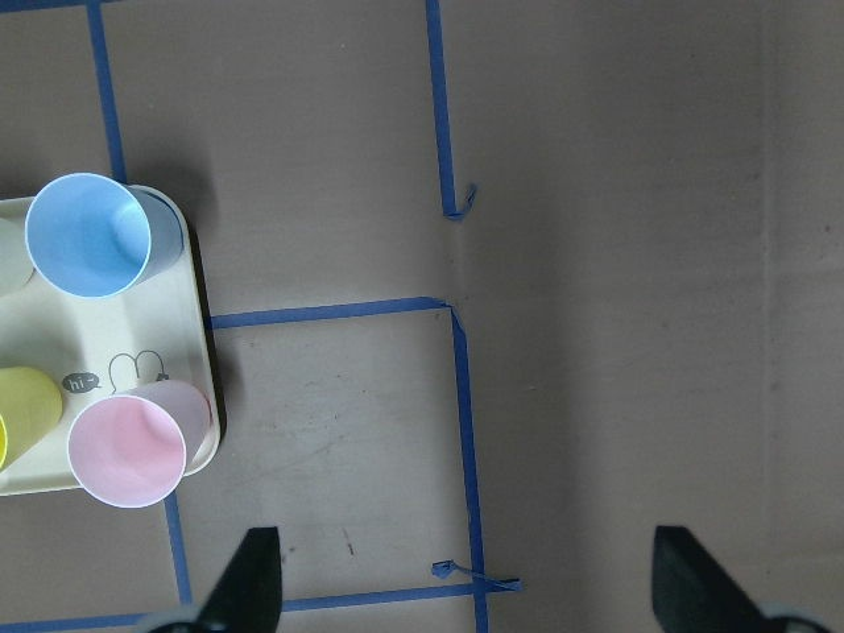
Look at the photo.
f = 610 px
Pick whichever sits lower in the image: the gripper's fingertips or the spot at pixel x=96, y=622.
In the image, the spot at pixel x=96, y=622 appears lower than the gripper's fingertips.
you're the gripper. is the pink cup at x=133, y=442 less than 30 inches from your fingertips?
Yep.
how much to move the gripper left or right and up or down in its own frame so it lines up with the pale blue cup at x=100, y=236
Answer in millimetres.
Go 247 millimetres to the left and 85 millimetres up.
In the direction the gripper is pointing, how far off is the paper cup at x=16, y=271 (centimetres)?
It's 26.8 centimetres.
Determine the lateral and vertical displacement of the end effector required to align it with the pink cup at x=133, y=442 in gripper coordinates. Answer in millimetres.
Aligning the claw with the pink cup at x=133, y=442 in the gripper's own frame takes 227 millimetres to the left and 64 millimetres down.
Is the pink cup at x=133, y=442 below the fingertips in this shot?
Nope.
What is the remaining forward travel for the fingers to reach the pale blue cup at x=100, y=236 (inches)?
Still 11.3 inches.
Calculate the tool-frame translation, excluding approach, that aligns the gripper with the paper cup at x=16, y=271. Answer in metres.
To center the paper cup at x=16, y=271 on the tool axis, the gripper moves 0.297 metres to the left and 0.061 metres up.
